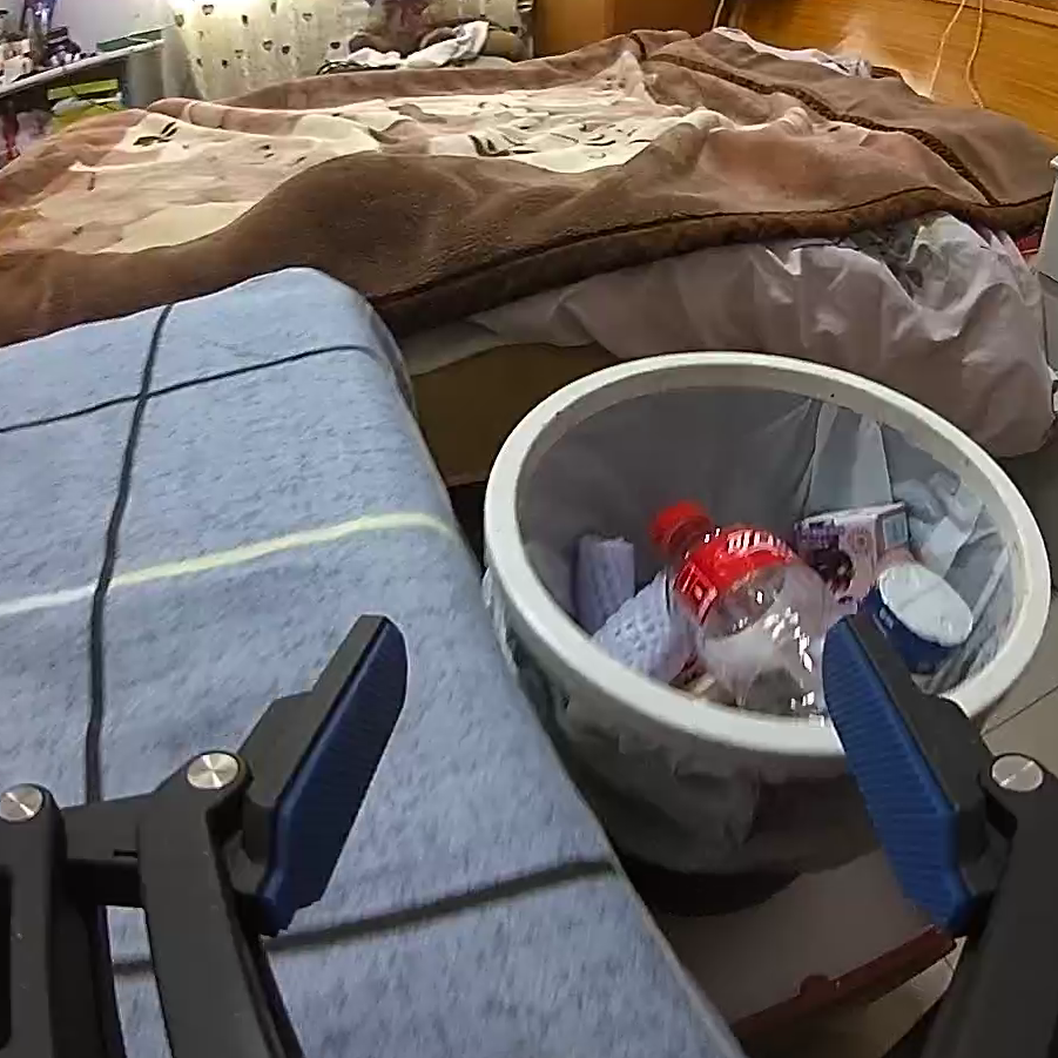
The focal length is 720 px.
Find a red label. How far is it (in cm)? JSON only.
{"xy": [728, 558], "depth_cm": 29.3}
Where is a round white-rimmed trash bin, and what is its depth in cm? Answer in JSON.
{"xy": [695, 786], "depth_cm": 21.3}
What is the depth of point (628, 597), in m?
0.35
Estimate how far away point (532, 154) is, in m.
0.97
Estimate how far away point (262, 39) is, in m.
2.12
